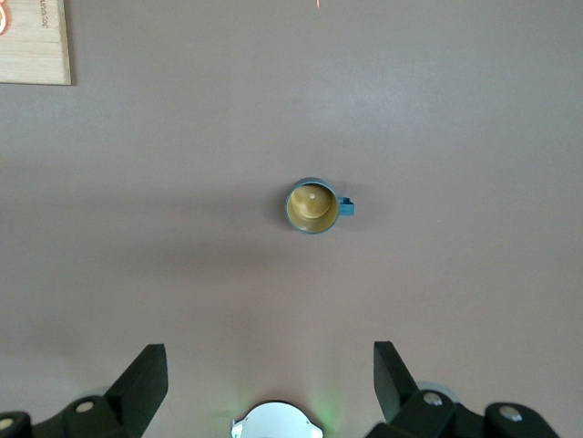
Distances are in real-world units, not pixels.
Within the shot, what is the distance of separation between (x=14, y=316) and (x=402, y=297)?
76.9cm

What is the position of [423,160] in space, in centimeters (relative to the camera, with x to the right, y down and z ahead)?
(22.1, -10.3, 60.0)

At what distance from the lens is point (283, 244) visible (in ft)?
2.119

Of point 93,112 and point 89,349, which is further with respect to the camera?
point 89,349

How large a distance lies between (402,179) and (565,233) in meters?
0.305

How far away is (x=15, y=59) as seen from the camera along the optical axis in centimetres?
59.1

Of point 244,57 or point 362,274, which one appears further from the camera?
point 362,274

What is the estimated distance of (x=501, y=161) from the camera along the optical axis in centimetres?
59.4

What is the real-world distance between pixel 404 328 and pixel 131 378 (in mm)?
629

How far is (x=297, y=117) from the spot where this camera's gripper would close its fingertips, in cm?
49.1

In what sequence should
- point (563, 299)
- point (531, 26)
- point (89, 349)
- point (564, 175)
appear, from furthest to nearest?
point (89, 349)
point (563, 299)
point (564, 175)
point (531, 26)

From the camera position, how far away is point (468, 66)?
564mm

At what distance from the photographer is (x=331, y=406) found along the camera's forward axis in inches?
28.23

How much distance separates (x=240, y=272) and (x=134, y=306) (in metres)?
0.225

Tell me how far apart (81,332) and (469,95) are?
84.8cm

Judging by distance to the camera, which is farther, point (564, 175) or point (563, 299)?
point (563, 299)

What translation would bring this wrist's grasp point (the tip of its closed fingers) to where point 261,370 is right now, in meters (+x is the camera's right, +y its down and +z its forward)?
(-0.053, 0.243, 0.543)

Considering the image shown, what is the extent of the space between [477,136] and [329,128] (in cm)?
24.9

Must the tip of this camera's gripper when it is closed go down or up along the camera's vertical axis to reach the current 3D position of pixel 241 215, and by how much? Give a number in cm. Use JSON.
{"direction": "up", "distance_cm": 6.8}

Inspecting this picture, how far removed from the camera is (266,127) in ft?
1.974

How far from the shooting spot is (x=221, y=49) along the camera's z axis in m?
0.578

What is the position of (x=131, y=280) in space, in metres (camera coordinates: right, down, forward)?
(-0.313, 0.116, 0.677)

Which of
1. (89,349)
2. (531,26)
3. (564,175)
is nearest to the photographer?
(531,26)

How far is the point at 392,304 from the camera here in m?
0.661

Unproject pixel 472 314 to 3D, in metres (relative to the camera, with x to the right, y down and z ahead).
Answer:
(0.335, 0.176, 0.657)

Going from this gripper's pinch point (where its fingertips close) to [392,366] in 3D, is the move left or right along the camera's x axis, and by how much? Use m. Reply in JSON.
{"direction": "right", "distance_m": 0.046}

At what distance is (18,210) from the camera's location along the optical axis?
654 millimetres
